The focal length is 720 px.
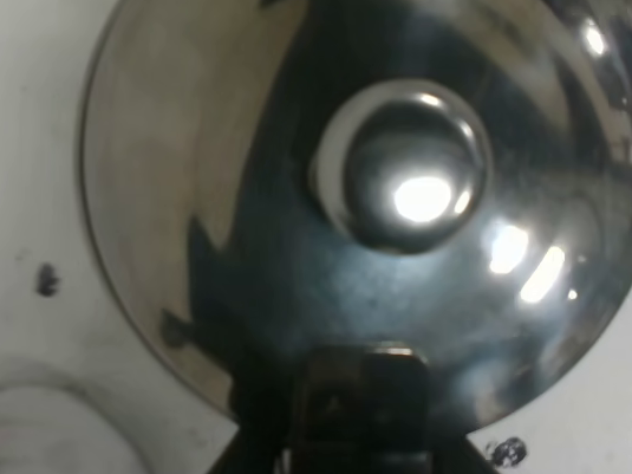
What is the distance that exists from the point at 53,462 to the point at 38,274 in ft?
0.177

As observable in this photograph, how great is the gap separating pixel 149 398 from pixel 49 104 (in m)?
0.092

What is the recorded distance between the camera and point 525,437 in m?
0.189

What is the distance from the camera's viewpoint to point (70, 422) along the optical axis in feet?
0.683

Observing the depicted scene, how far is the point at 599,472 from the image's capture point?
0.609 ft

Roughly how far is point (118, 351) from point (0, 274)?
0.141 feet

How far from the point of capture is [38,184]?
21.5cm

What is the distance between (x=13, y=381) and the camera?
21.2cm

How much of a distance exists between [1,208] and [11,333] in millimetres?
37

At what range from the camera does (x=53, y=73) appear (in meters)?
0.216

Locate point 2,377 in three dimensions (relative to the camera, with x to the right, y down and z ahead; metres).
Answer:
(-0.091, 0.041, 0.213)

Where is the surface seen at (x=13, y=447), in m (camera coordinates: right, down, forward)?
(-0.087, 0.061, 0.210)

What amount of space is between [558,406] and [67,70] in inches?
6.61

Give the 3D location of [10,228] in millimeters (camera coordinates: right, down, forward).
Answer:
(-90, -2, 215)

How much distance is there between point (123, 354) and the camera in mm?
207

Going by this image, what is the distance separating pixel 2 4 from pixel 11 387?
0.115 meters

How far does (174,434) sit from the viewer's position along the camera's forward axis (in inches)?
7.98

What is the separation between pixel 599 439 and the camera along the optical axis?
0.611 feet
